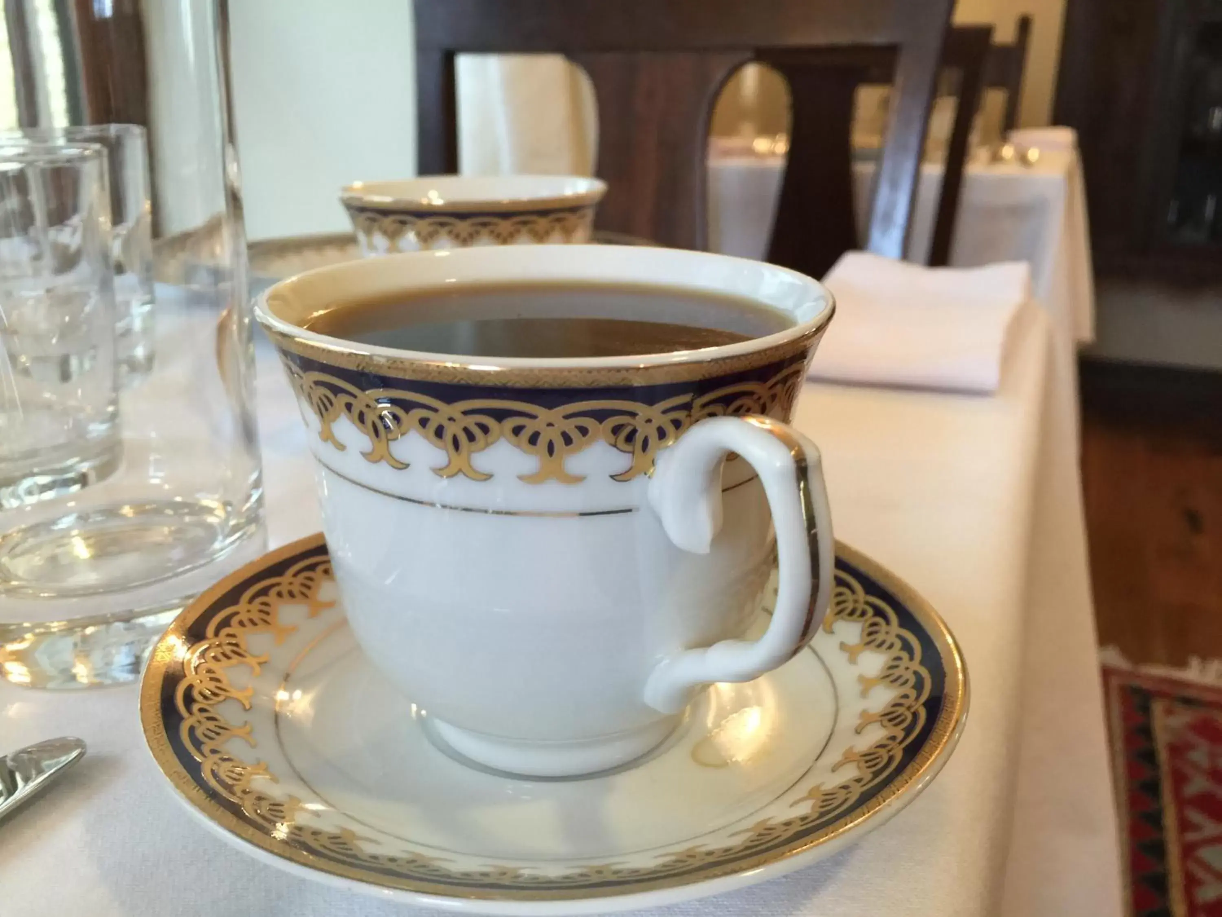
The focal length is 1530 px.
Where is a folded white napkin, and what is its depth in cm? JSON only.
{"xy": [920, 323], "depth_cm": 52.4}
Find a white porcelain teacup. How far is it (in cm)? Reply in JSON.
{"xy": [565, 495], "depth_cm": 24.6}
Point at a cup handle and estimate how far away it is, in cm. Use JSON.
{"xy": [790, 522], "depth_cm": 23.6}
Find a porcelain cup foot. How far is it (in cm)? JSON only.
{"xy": [555, 751], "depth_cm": 26.7}
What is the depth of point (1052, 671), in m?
0.45
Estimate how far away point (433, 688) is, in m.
0.26
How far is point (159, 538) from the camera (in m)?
0.34
